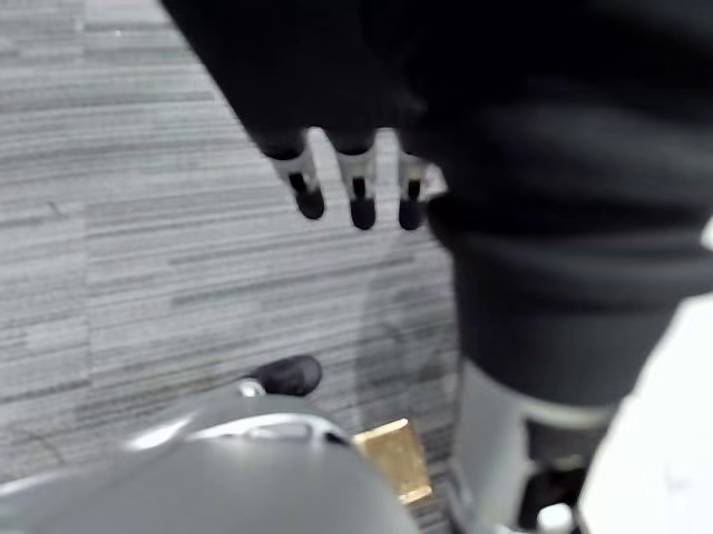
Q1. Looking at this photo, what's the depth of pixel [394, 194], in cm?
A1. That's 64.6 centimetres.

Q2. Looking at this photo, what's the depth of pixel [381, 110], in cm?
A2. That's 7.4 centimetres.

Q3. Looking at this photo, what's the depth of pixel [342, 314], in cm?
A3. That's 56.5 centimetres.

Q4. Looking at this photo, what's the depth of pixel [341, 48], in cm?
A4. That's 6.3 centimetres.

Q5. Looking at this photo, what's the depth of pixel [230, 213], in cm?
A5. That's 57.5 centimetres.

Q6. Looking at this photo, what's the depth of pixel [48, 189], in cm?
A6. That's 53.3 centimetres.

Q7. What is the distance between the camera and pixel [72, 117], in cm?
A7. The depth is 57.3 centimetres.

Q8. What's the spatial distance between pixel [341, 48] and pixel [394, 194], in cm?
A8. Just about 59.7 centimetres.

